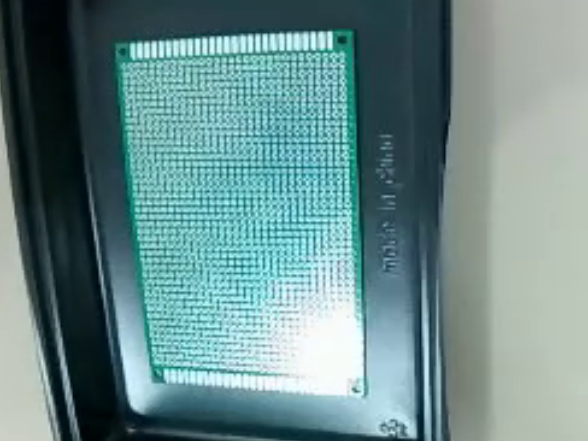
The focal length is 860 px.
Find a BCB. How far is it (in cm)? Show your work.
Position in the image: (244, 208)
Edges: (234, 36), (248, 388)
Size in the image = sqrt((248 - 234)**2 + (388 - 36)**2) = 352 px
Actual size ~ 11.8 cm
Distance from the camera = focal length * actual size / size in the image = 860 * 11.8 / 352 = 28.8 cm
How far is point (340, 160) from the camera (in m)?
0.261
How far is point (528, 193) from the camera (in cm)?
25.5
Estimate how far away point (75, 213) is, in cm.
27.5
